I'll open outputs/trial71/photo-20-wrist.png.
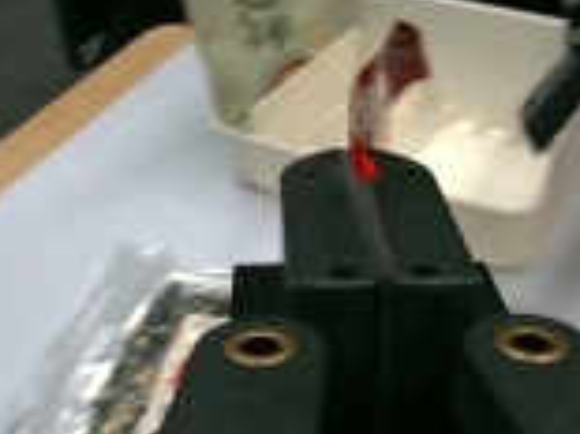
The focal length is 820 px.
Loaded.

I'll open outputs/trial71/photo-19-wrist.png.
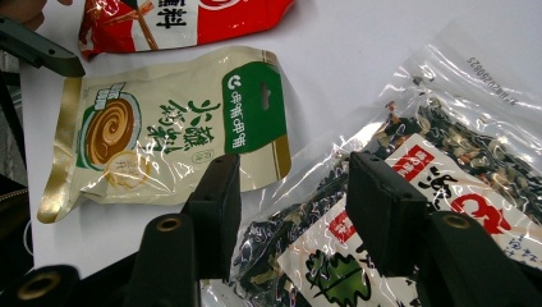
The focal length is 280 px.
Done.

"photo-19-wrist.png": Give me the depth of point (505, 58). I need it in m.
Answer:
0.202
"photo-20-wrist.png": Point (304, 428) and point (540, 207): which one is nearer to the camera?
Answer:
point (304, 428)
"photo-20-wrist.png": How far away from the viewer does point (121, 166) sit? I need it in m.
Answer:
0.586
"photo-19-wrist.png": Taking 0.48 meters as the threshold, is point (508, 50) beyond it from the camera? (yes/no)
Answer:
no
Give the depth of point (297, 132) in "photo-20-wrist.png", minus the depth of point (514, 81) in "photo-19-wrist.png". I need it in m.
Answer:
0.362
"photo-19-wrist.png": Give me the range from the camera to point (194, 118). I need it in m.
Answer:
0.214
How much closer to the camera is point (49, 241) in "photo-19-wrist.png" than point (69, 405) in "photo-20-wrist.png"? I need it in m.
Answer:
0.207
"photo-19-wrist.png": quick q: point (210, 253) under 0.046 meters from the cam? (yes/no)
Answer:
no
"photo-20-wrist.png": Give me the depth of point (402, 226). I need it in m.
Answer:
0.099
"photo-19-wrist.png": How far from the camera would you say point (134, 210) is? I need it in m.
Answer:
0.199
